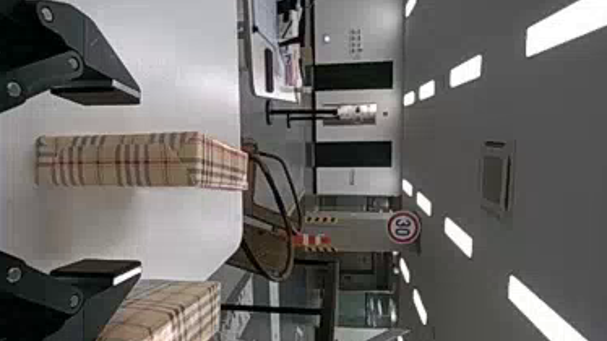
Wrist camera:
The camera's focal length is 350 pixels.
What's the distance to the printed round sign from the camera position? 480 centimeters
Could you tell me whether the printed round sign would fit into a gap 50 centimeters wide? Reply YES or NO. YES
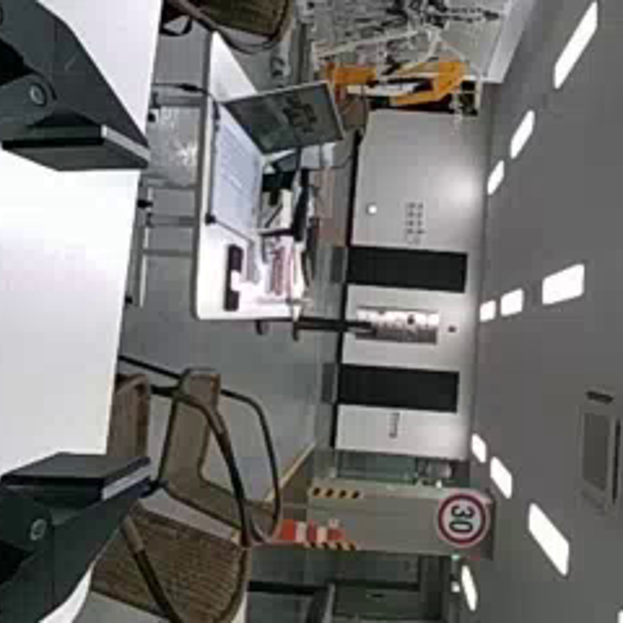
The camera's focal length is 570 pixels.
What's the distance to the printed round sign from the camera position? 472 centimeters
